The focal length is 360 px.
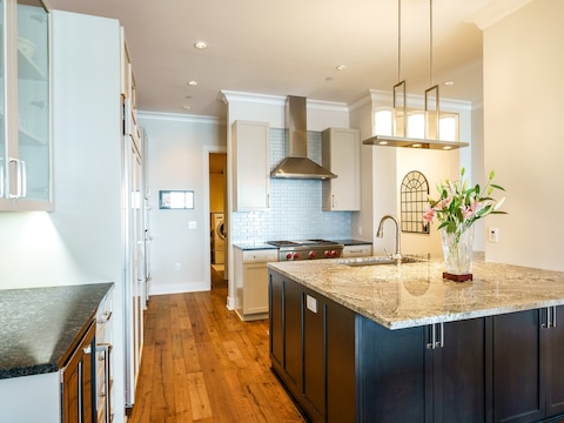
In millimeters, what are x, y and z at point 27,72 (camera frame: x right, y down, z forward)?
(-1205, -661, 1760)

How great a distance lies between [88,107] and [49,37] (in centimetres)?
40

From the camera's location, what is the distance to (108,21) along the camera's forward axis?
2.07 m

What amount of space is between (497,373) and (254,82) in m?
3.69

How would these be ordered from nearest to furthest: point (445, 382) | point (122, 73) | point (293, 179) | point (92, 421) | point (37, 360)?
point (37, 360) → point (92, 421) → point (445, 382) → point (122, 73) → point (293, 179)

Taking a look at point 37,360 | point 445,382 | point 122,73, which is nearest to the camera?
point 37,360

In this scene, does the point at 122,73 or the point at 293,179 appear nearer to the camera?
the point at 122,73

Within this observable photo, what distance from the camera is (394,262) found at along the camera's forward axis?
2988mm

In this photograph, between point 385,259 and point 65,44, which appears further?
point 385,259

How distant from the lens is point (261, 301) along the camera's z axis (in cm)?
430

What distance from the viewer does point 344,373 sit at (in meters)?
1.76

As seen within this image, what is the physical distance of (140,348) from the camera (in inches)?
121

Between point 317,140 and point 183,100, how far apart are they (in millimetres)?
1903

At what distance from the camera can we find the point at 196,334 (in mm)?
3896

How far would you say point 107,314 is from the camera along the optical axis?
1939 mm

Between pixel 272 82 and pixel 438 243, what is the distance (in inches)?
137

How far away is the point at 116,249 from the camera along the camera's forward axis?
6.81ft

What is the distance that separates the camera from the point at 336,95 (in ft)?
15.8

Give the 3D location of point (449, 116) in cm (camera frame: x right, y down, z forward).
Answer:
(119, -67, 251)

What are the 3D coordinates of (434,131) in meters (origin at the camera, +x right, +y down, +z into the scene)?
(1.18, -0.62, 2.75)

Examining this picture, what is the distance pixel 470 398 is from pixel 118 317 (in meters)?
1.97

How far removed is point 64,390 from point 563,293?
216 centimetres

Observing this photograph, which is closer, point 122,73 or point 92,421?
point 92,421
